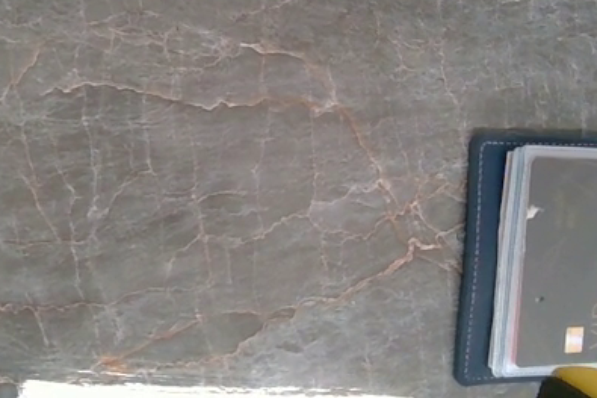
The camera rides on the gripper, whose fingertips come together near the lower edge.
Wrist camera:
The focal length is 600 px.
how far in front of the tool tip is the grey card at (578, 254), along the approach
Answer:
135 millimetres
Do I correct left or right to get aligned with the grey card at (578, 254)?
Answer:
right
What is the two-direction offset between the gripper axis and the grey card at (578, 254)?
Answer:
right: 136 millimetres / down: 63 millimetres
